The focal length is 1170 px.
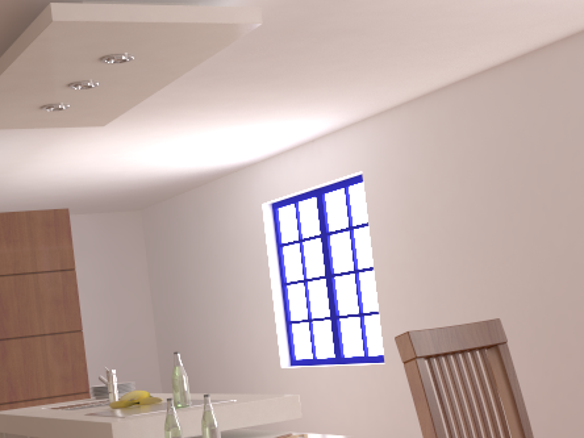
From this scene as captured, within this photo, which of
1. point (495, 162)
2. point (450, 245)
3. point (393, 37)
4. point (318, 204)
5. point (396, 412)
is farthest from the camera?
point (318, 204)

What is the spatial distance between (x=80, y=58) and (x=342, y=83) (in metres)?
2.31

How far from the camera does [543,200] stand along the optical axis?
686 cm

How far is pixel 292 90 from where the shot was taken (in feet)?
23.5

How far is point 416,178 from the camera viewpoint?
803 cm

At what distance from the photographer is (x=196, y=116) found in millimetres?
7662

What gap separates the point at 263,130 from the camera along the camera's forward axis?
8544mm

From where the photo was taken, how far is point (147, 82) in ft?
19.1

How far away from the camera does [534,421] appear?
7038mm

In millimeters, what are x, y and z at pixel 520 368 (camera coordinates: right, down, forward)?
(1406, 924, 7132)

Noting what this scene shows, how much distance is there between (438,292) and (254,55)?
2.48 metres

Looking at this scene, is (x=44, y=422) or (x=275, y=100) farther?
(x=275, y=100)

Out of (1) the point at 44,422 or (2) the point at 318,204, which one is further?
(2) the point at 318,204

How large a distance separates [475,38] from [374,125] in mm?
2162

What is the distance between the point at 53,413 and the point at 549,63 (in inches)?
134

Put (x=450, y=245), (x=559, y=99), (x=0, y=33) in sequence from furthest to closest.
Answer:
1. (x=450, y=245)
2. (x=559, y=99)
3. (x=0, y=33)

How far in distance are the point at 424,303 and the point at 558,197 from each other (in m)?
1.59

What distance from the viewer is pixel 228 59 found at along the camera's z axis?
6.17 m

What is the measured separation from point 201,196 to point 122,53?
242 inches

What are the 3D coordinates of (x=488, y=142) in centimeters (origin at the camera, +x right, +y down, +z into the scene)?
(122, -47, 730)

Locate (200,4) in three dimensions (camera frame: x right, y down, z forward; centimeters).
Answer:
(-39, -91, 508)

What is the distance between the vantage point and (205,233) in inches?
445

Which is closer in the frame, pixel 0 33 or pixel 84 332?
pixel 0 33
